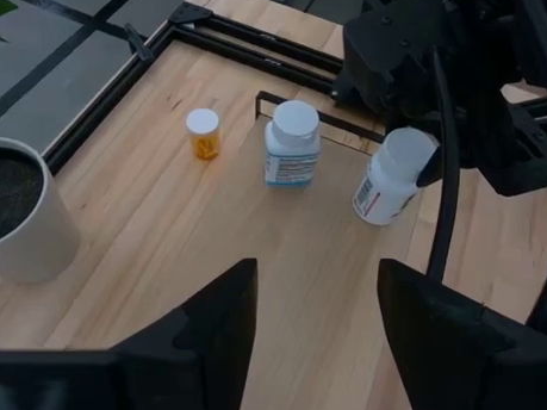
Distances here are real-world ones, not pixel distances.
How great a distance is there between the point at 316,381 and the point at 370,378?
0.045 meters

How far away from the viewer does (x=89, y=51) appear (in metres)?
1.954

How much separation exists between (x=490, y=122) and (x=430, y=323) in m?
0.178

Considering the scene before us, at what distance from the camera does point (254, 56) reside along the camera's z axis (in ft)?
2.238

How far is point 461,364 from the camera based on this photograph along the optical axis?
0.065 m

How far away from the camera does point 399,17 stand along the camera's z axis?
0.214 meters

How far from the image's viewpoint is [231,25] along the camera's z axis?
71.6 cm

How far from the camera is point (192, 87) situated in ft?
2.134

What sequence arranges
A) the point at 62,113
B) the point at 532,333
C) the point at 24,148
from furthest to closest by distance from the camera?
the point at 62,113, the point at 24,148, the point at 532,333

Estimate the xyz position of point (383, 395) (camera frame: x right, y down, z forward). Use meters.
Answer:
(0.128, 0.221, 0.438)

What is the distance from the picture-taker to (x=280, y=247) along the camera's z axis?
358mm

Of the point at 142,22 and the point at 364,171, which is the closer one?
the point at 364,171

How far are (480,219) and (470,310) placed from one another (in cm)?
56.0

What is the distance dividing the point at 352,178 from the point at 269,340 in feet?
0.605

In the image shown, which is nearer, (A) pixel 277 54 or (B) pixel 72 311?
(B) pixel 72 311

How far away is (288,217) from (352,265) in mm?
75

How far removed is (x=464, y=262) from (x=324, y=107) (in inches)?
12.86

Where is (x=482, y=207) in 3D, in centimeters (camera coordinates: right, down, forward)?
(31.7, 0.4, 57.1)

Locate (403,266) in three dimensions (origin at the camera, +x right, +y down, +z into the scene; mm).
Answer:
(33, 16, 97)

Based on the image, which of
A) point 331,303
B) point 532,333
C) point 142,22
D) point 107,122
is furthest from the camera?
point 142,22

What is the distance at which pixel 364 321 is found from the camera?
33.1cm

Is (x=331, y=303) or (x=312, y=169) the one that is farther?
(x=312, y=169)

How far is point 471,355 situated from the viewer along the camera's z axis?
0.062m
